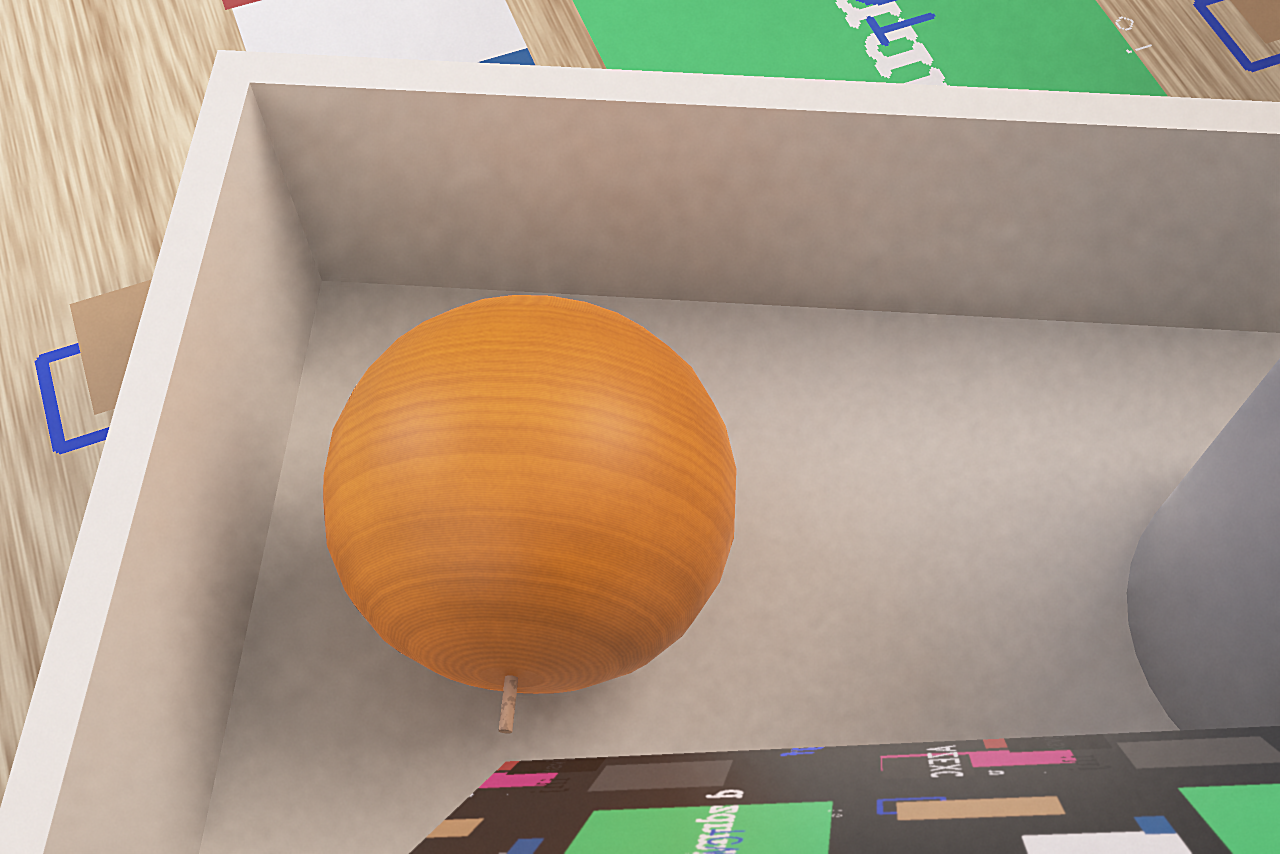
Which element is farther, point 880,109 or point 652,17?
point 652,17

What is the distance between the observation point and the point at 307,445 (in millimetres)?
320

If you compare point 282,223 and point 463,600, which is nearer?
point 463,600

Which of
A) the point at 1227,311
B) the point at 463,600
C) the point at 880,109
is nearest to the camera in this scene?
the point at 463,600

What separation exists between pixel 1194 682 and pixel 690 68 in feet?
0.69

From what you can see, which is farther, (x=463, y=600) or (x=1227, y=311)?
(x=1227, y=311)

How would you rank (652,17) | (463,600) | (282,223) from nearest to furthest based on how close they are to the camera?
(463,600) < (282,223) < (652,17)

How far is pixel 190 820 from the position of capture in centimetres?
26.9

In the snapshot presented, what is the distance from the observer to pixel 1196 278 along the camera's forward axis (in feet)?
1.04

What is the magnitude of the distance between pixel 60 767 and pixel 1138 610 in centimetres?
21.6

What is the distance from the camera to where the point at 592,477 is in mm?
231

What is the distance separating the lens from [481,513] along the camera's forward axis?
229 millimetres

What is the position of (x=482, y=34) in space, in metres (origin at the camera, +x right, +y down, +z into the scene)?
(-0.045, -0.113, 0.387)

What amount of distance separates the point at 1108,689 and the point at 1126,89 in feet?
0.58

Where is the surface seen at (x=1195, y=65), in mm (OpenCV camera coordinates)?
(157, -102, 381)

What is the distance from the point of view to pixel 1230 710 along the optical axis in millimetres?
267

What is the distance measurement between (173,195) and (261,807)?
6.61 inches

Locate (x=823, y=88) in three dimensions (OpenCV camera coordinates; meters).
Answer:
(0.038, -0.070, 0.279)

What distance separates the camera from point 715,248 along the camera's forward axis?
32.0cm

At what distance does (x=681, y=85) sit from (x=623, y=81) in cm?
1.2

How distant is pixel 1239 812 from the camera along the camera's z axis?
0.511 feet

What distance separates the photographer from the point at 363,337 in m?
0.34

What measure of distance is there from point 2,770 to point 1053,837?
22.8 centimetres
